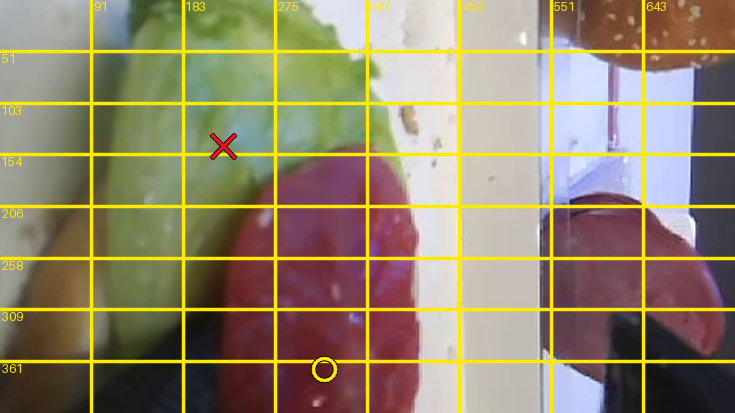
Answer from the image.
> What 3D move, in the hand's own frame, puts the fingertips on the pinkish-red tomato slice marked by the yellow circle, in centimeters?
1.5 cm left, 0.1 cm down, 0.0 cm forward
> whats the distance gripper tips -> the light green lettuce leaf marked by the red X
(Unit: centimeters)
4.5 cm
